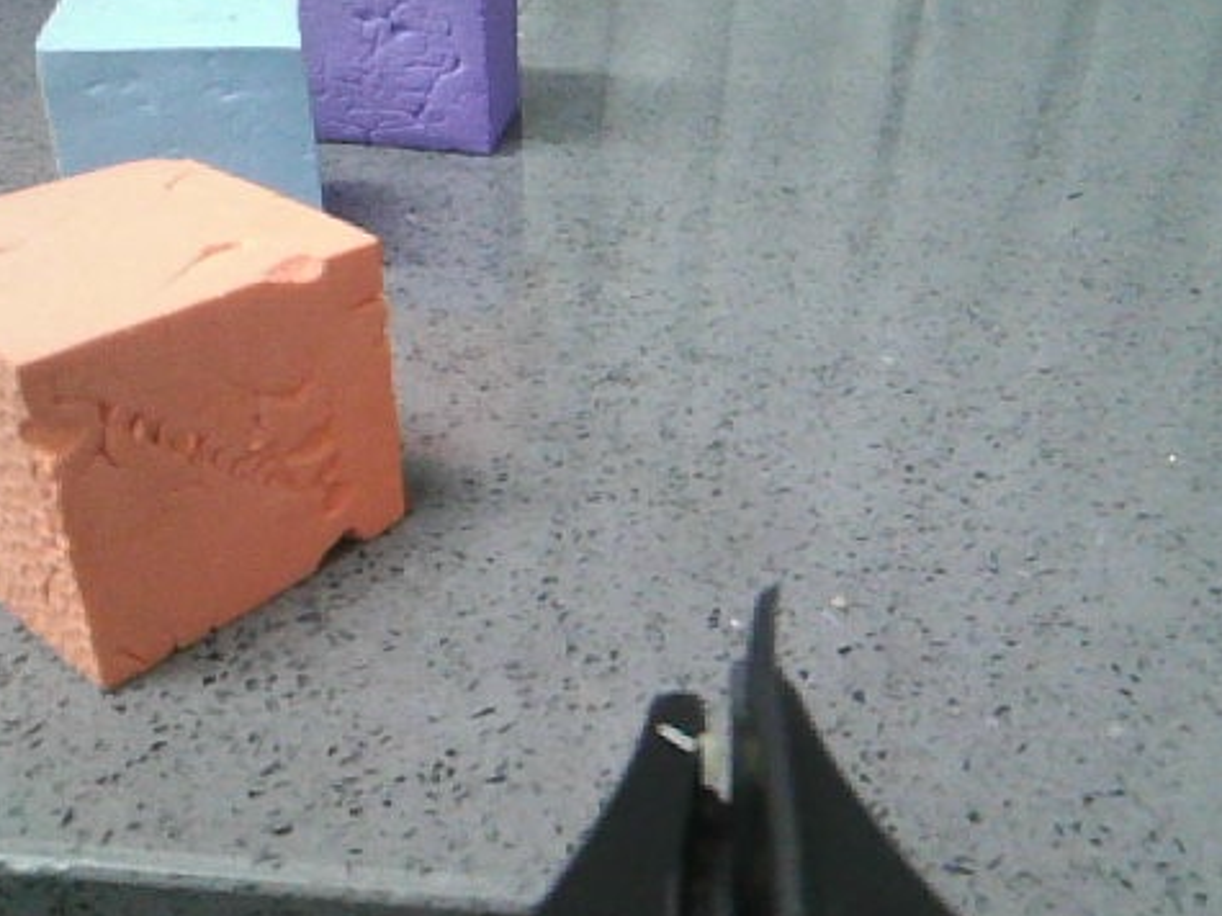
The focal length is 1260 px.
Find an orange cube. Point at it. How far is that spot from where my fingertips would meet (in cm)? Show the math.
Where the fingertips would meet: at (736, 786), depth ≈ 11.7 cm
Orange cube: at (150, 402), depth ≈ 19.2 cm
Forward = object depth - fingertip depth = 19.2 - 11.7 = 7.5 cm
Right of the fingertips ≈ -8.6 cm
Down from the fingertips ≈ -3.7 cm
Total distance = √(forward² + right² + down²) = √(7.5² + (-8.6)² + (-3.7)²) = 12.0 cm
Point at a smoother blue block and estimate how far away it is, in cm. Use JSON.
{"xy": [181, 88], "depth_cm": 30.5}
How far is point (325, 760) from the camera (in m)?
0.196
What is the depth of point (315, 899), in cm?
17.7
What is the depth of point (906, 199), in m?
0.408
